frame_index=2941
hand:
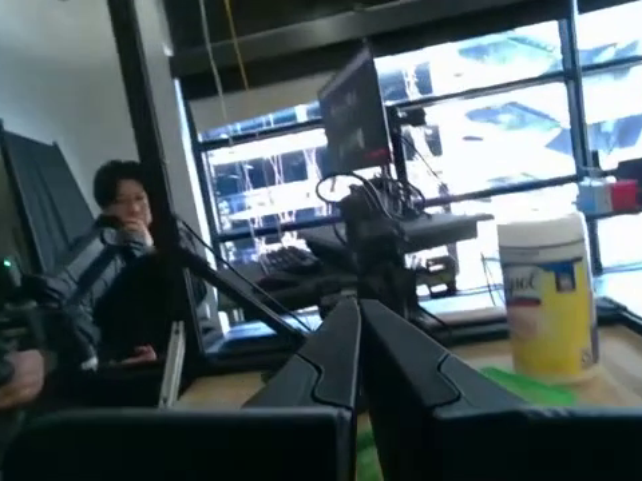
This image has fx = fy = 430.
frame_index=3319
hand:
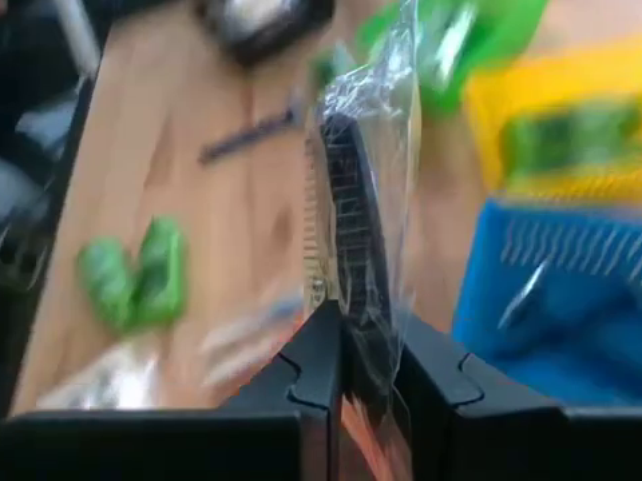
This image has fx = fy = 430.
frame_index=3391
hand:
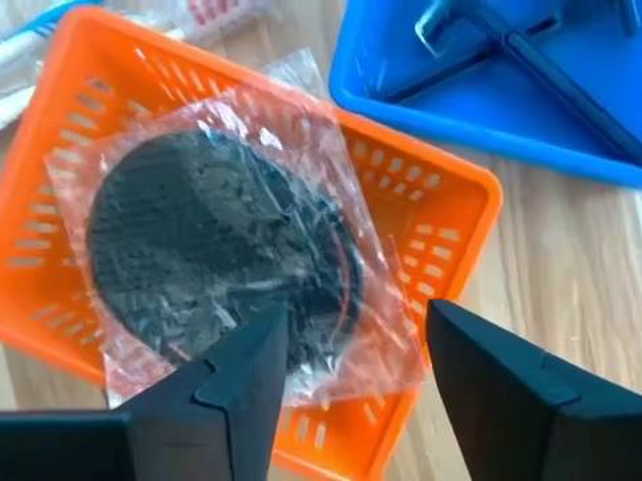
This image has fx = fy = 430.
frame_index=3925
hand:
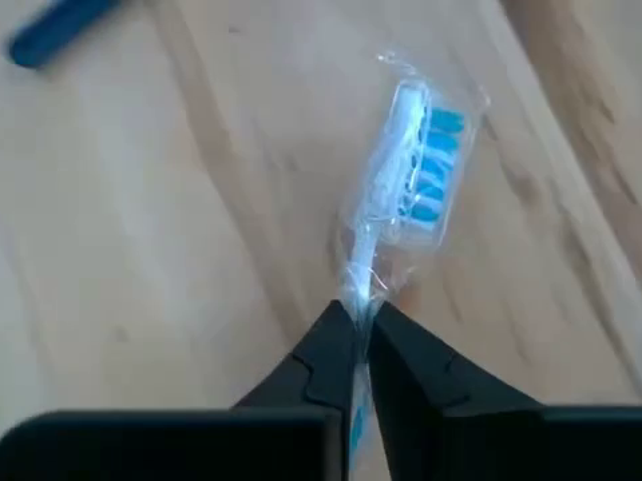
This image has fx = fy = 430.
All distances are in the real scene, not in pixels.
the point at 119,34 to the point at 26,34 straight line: 0.1 ft.
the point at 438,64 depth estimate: 0.4 ft.
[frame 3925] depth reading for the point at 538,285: 0.4 ft.
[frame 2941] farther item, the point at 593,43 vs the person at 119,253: The point at 593,43.
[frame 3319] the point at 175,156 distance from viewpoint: 1.5 ft.
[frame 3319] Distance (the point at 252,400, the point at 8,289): 1.4 ft.
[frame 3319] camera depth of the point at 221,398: 1.0 ft.
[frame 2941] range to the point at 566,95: 10.8 ft.
